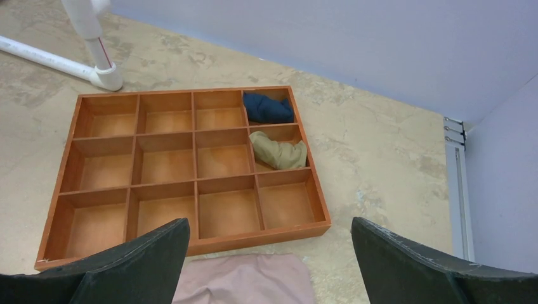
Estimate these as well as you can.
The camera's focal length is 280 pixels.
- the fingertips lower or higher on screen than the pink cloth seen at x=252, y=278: higher
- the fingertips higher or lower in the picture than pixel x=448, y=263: higher
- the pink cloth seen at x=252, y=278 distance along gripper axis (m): 0.07
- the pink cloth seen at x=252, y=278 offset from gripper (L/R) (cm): left by 2
